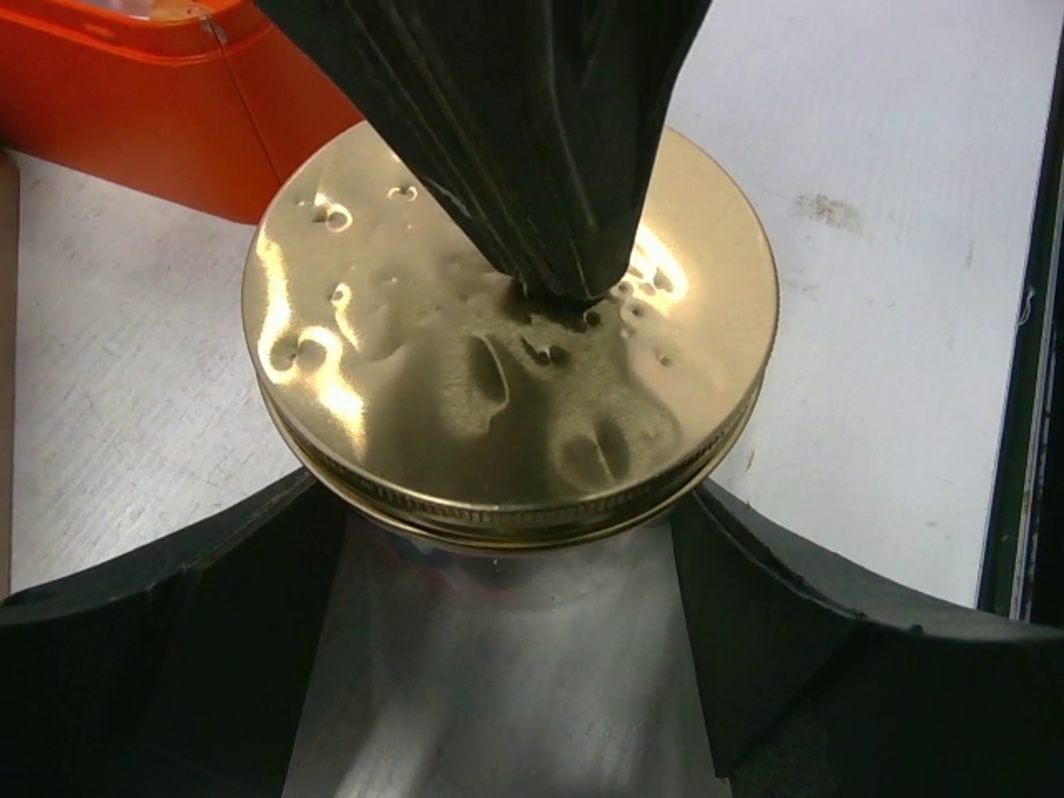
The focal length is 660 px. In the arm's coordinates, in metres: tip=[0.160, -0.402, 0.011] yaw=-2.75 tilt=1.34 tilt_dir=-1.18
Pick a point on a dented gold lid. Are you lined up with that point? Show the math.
Dented gold lid: pixel (416, 383)
Where the gripper would land if it went straight down: (506, 481)
Error right in the image ≈ -0.012 m
Error up in the image ≈ -0.008 m, ignoring height (the point only appears above the landing spot because of the viewpoint)
Image right, in the arm's axes = (cos(yaw), sin(yaw)) = (cos(-2.75), sin(-2.75)) = (-0.924, -0.382)
Image up, in the arm's axes = (-sin(yaw), cos(yaw)) = (0.382, -0.924)
Move = error right × image right + error up × image up = -0.012 × (-0.924, -0.382) + (-0.008) × (0.382, -0.924) = (0.008, 0.012) m
New position = tip + move = (0.160, -0.402) + (0.008, 0.012) = (0.168, -0.390) m
Distance to move = √(0.008² + 0.012²) = 0.014 m
Lined up (within 0.02 m)? 0.014 < 0.02, so yes
